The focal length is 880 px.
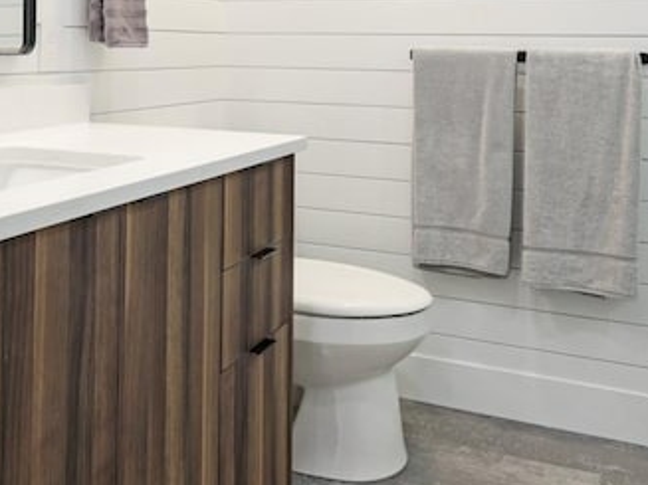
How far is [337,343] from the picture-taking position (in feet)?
7.10

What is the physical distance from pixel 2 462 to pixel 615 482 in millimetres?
1820

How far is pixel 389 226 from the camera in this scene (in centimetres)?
282

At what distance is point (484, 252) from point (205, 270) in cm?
133

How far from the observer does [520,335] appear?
2.73 m

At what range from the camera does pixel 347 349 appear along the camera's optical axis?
2165 millimetres

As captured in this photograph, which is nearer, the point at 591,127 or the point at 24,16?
the point at 24,16

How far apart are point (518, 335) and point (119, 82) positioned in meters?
1.40

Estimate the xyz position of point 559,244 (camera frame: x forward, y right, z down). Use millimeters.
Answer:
(2542, 657, 4)

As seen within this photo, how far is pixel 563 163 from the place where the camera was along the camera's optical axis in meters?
2.52

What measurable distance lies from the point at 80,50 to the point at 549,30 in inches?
51.9

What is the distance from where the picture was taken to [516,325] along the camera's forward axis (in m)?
2.73

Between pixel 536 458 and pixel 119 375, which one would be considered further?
pixel 536 458

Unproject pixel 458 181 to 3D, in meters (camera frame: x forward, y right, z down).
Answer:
(2.64, 0.39, -0.18)

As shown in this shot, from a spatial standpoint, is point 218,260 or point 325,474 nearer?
point 218,260

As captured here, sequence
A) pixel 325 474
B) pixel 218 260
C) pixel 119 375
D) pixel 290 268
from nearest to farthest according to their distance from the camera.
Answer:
pixel 119 375 → pixel 218 260 → pixel 290 268 → pixel 325 474

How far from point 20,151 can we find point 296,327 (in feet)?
2.75

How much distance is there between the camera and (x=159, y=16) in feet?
8.28

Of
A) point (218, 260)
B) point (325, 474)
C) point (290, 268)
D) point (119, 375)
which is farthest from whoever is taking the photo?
point (325, 474)

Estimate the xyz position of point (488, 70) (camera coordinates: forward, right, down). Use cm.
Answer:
(256, 47, -49)

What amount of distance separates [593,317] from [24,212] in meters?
2.01

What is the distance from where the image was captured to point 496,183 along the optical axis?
2583 millimetres

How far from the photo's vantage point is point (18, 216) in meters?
0.99
